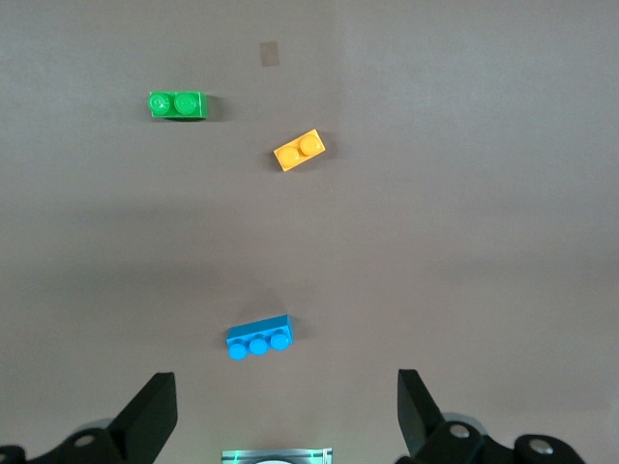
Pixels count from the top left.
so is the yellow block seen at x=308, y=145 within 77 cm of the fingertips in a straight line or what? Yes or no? yes
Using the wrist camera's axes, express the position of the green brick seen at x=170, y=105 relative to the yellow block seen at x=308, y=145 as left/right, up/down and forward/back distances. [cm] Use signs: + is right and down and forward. -16.8, -4.4, -2.0
